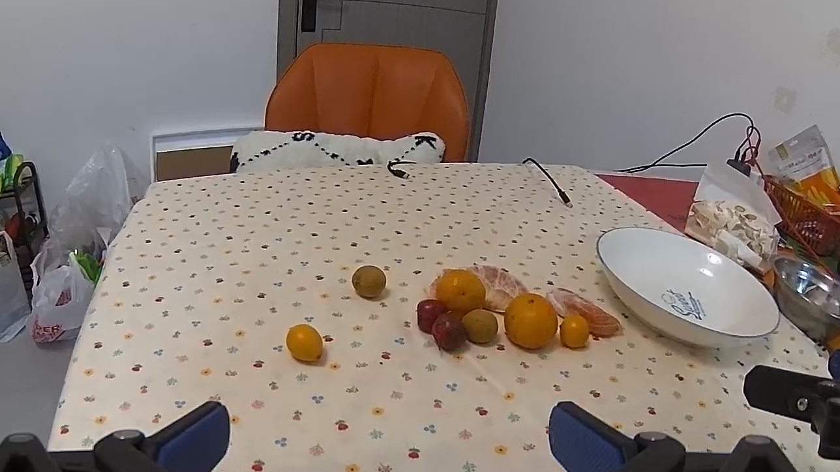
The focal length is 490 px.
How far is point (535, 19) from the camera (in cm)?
155.3
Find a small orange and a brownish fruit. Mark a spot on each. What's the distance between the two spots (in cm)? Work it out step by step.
Small orange: at (532, 321), depth ≈ 35.0 cm
Brownish fruit: at (449, 330), depth ≈ 34.6 cm
Difference in the image plane ≈ 6.4 cm
Depth difference = 35.0 - 34.6 = 0.4 cm
Total distance = √(difference in the image plane² + depth difference²) = √(6.4² + 0.4²) = 6.4 cm
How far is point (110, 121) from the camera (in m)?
1.55
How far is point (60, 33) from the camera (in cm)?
129.0
